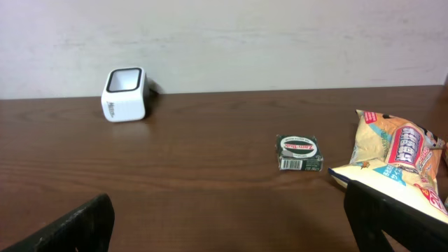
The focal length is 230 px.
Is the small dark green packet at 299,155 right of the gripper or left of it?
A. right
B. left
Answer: A. right
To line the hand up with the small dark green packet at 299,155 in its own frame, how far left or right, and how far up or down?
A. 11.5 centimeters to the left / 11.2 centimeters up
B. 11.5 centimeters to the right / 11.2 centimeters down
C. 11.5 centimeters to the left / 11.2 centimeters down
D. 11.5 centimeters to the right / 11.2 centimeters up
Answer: B. 11.5 centimeters to the right / 11.2 centimeters down
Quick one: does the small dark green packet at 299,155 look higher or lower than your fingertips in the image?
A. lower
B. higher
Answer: B. higher
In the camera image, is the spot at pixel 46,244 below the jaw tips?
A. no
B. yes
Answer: B. yes
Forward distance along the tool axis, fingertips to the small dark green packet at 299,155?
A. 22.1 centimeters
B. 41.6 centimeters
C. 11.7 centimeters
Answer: A. 22.1 centimeters
